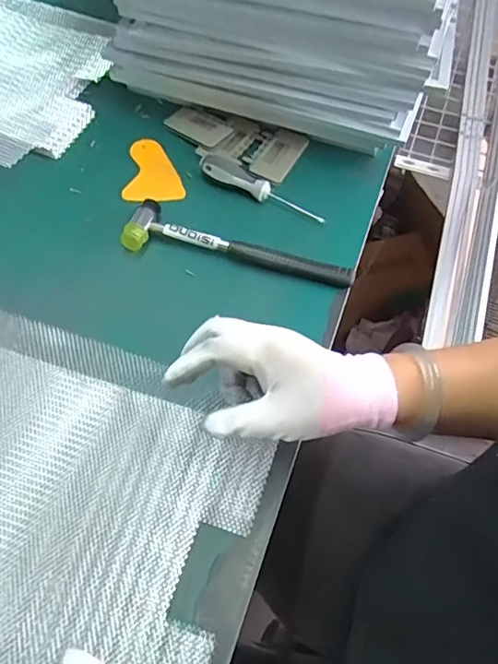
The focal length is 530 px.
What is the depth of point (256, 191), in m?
0.59
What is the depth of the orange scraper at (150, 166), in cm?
62.8
